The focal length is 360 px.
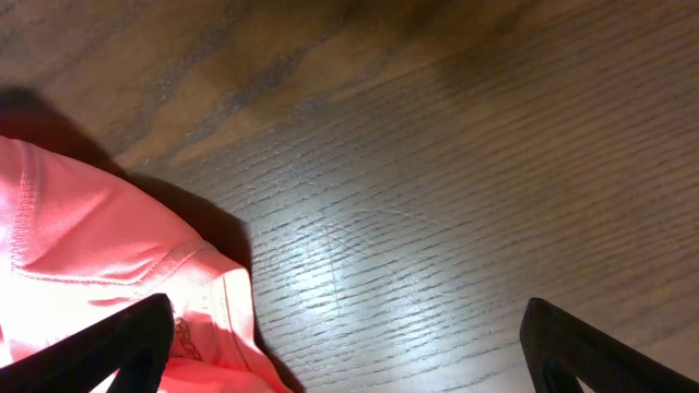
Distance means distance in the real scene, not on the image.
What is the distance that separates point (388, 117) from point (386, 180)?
1.06 inches

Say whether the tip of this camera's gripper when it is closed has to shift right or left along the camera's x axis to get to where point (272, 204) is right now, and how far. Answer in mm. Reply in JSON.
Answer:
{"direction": "left", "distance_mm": 33}

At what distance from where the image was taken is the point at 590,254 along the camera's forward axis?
160mm

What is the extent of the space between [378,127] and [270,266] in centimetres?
8.3

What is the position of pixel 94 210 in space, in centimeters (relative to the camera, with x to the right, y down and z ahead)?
(-10.2, 0.6, 14.2)

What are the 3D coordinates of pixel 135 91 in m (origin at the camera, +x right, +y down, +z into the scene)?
(-0.087, -0.043, 0.145)

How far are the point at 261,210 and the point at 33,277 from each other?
0.087 m

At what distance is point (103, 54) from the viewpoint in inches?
5.52

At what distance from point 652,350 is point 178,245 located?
23.2 cm

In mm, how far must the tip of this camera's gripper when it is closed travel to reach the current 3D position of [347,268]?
73

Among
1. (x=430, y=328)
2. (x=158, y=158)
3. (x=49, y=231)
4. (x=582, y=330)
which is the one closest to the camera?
(x=582, y=330)

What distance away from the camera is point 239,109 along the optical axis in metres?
0.145

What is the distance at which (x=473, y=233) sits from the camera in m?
0.159

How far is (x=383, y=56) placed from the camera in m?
0.136

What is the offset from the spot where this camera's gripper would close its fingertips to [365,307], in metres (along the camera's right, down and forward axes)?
(0.010, 0.021, 0.080)

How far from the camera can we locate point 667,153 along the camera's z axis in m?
0.143

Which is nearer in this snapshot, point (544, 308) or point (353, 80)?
point (544, 308)

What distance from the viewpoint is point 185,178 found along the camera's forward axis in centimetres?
15.6

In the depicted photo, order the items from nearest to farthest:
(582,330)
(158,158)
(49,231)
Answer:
(582,330) → (49,231) → (158,158)

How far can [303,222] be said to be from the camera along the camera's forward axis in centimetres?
16.1

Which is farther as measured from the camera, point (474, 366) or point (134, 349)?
point (474, 366)

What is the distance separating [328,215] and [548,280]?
0.108 m

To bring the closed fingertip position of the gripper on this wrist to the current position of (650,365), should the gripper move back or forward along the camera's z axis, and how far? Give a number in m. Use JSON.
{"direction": "back", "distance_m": 0.033}

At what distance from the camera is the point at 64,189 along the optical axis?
5.46 inches

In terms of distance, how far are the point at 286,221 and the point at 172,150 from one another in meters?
0.058

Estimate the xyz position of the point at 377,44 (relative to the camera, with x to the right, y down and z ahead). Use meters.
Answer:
(0.012, -0.057, 0.134)
